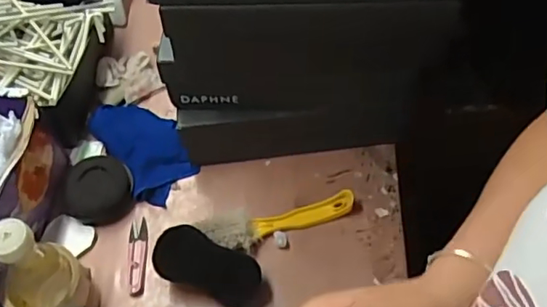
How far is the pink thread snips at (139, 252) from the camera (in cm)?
71.8
